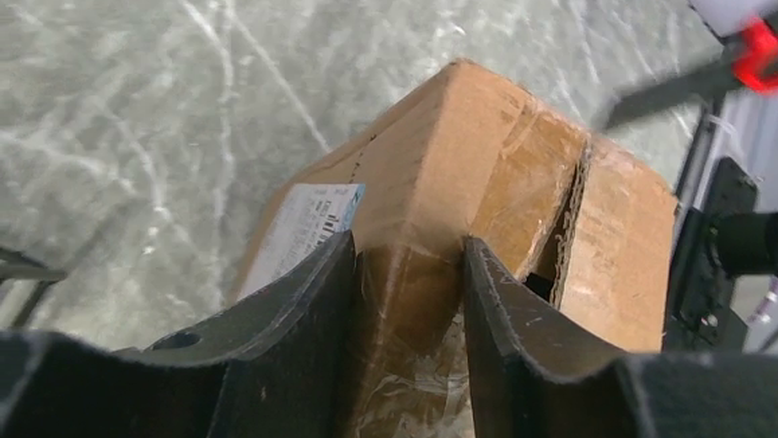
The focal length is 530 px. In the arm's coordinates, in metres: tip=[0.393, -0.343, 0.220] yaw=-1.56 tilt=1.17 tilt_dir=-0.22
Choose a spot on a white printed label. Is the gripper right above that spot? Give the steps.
White printed label: at (315, 211)
Spot straight below the gripper: (407, 247)
Error right in the picture ≈ -0.008 m
Error up in the picture ≈ 0.020 m
Picture right, in the arm's axes = (cos(yaw), sin(yaw)) = (cos(-1.56), sin(-1.56)) = (0.011, -1.000)
Picture up, in the arm's axes = (-sin(yaw), cos(yaw)) = (1.000, 0.011)
Move = error right × picture right + error up × picture up = -0.008 × (0.011, -1.000) + 0.020 × (1.000, 0.011) = (0.020, 0.008) m
Target = tip + move = (0.393, -0.343) + (0.020, 0.008) = (0.413, -0.335) m
Length of the move = √(0.020² + 0.008²) = 0.022 m
Lined up (within 0.02 m)? 0.022 ≥ 0.02, so no
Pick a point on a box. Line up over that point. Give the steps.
Box: at (470, 157)
Spot straight below the gripper: (407, 247)
Error right in the picture ≈ 0.012 m
Error up in the picture ≈ 0.025 m
Picture right, in the arm's axes = (cos(yaw), sin(yaw)) = (cos(-1.56), sin(-1.56)) = (0.011, -1.000)
Picture up, in the arm's axes = (-sin(yaw), cos(yaw)) = (1.000, 0.011)
Move = error right × picture right + error up × picture up = 0.012 × (0.011, -1.000) + 0.025 × (1.000, 0.011) = (0.025, -0.012) m
Target = tip + move = (0.393, -0.343) + (0.025, -0.012) = (0.418, -0.355) m
Length of the move = √(0.025² + (-0.012)²) = 0.028 m
Lined up already (within 0.02 m)? 0.028 ≥ 0.02, so no
